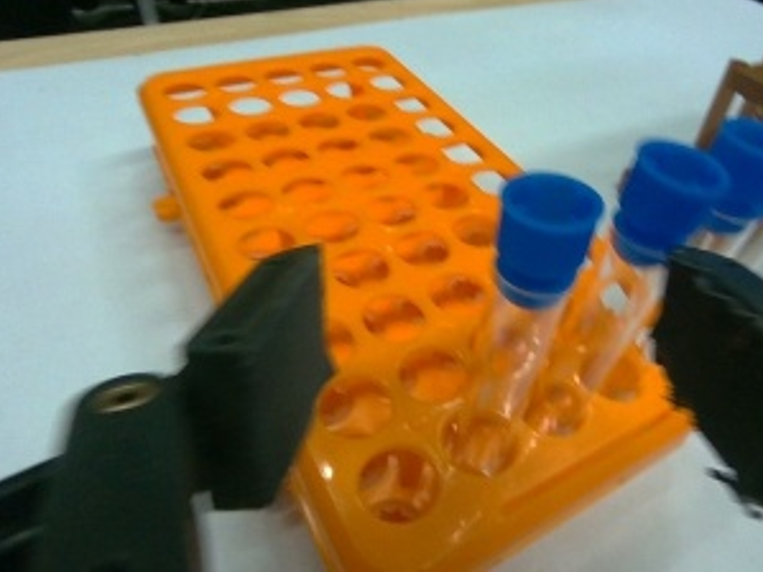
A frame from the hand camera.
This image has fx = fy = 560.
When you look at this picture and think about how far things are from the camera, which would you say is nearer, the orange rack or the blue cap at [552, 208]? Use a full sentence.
When the orange rack and the blue cap at [552, 208] are compared by distance to the camera, the closer is the blue cap.
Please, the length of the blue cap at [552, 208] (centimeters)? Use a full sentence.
The estimate for the length of the blue cap at [552, 208] is 2 centimeters.
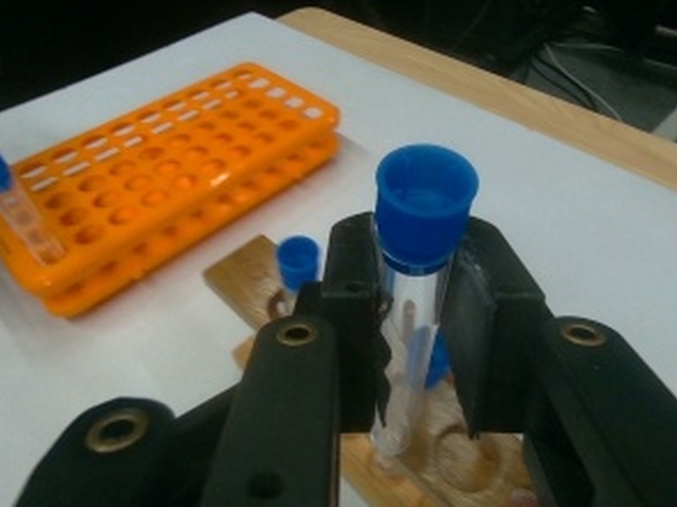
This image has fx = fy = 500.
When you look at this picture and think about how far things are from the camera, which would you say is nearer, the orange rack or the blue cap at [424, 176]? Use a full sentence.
When the orange rack and the blue cap at [424, 176] are compared by distance to the camera, the closer is the blue cap.
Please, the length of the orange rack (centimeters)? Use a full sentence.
The estimate for the length of the orange rack is 24 centimeters.
